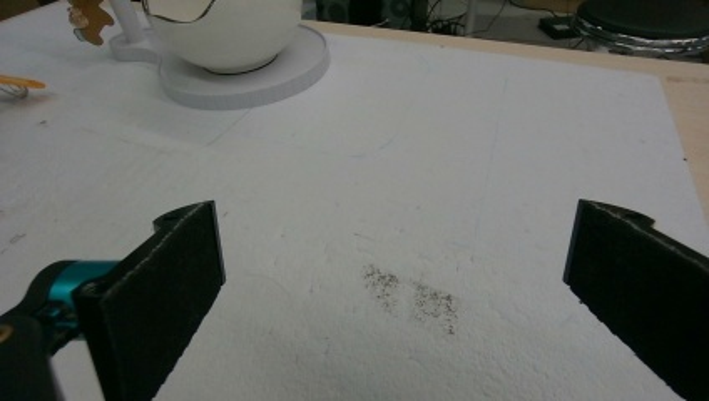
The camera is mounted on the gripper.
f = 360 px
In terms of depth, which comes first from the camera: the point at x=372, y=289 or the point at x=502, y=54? The point at x=372, y=289.
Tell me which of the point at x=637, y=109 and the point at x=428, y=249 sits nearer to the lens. The point at x=428, y=249.
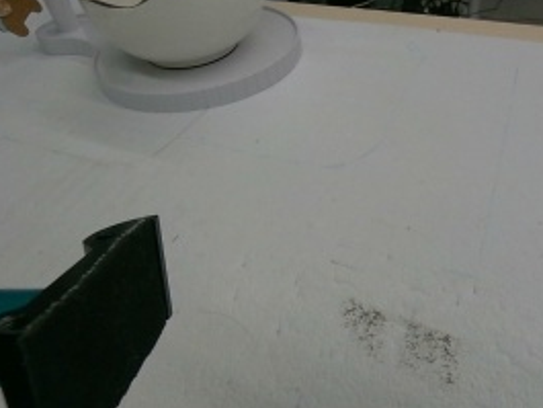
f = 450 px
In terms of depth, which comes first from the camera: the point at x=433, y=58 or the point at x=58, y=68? The point at x=433, y=58.
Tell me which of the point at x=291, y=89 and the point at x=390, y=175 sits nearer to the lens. The point at x=390, y=175.
